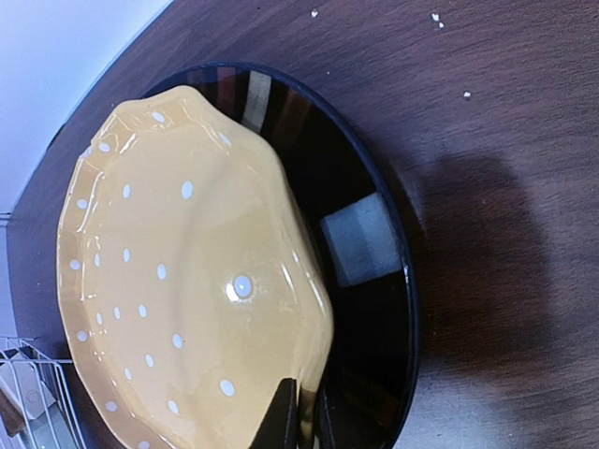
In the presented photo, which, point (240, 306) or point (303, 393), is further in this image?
point (240, 306)

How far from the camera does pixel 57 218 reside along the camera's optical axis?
28.7 centimetres

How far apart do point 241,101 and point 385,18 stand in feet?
0.236

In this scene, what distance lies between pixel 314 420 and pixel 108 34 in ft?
1.101

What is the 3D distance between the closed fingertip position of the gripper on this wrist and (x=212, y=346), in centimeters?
4.8

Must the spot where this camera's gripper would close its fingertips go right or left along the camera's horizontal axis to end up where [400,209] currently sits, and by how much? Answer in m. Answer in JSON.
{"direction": "right", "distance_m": 0.033}

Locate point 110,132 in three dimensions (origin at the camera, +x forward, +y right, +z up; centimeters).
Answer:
(14.3, -10.3, 4.8)

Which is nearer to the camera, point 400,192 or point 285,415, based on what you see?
point 285,415

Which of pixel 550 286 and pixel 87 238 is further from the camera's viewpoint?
pixel 87 238

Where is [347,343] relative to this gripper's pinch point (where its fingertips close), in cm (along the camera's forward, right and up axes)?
(0.3, 1.2, 1.6)

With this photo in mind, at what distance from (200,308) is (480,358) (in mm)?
111

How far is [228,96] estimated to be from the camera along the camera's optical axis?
122 millimetres

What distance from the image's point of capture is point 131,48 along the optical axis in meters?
0.218

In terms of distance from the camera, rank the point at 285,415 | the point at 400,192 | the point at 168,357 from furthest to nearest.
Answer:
the point at 168,357, the point at 400,192, the point at 285,415

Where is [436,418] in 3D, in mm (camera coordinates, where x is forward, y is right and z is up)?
(100, 52, -76)

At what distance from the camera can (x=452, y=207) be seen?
102mm

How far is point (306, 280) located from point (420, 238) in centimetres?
4.6

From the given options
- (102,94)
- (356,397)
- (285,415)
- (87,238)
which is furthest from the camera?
(102,94)

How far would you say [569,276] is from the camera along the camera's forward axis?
8.0 cm

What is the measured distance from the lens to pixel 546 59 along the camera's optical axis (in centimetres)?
8.3

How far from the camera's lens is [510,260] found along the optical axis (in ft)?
0.300

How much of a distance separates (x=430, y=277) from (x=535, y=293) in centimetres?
3.9

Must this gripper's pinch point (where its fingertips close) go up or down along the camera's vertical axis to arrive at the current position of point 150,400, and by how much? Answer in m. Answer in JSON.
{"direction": "down", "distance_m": 0.045}

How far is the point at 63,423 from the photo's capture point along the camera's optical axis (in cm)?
24.7

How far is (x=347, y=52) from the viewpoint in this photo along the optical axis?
12.2 cm

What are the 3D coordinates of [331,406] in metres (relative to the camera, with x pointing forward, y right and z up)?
(0.073, 0.007, -0.048)

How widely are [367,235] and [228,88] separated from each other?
0.083 meters
